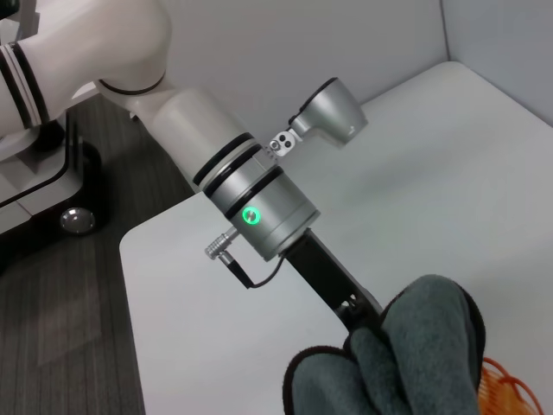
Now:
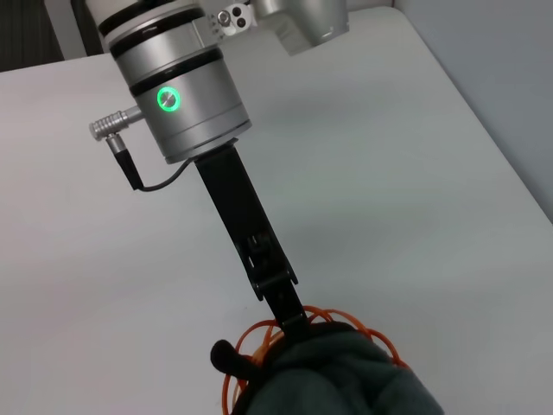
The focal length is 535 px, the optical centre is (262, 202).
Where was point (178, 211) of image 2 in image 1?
[305, 296]
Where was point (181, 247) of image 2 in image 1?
[316, 327]
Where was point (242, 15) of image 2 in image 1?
[287, 139]
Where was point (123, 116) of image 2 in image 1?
[226, 236]
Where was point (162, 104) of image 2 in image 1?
[248, 220]
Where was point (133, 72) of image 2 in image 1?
[223, 203]
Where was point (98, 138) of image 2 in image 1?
[212, 258]
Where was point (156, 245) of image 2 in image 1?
[294, 330]
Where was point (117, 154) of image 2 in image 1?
[228, 265]
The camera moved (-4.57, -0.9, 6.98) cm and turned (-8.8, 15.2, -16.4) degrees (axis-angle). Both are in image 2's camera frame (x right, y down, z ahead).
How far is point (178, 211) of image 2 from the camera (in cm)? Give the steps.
In image 1: (305, 296)
Lens distortion: small
With the camera's turn undone = (305, 296) rotated by (8.8, -15.2, 16.4) degrees = (147, 202)
Shift in x = 147 - 178 = -31 px
Pixels from centre = 147 - 262 = -115 px
Depth = (focal length × move right - pixels from centre × move ahead) / shift = (535 × (-4.57) - (-115) × 6.98) / (-31) = (-2444.95 - (-802.7)) / (-31) = -1642.25 / (-31) = 53.0 cm
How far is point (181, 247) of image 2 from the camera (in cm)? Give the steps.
In image 1: (316, 327)
Lens distortion: small
With the camera's turn undone = (316, 327) rotated by (8.8, -15.2, 16.4) degrees = (149, 234)
Shift in x = 149 - 181 = -32 px
Pixels from centre = 149 - 262 = -113 px
Depth = (focal length × move right - pixels from centre × move ahead) / shift = (535 × (-4.57) - (-113) × 6.98) / (-32) = (-2444.95 - (-788.74)) / (-32) = -1656.21 / (-32) = 51.8 cm
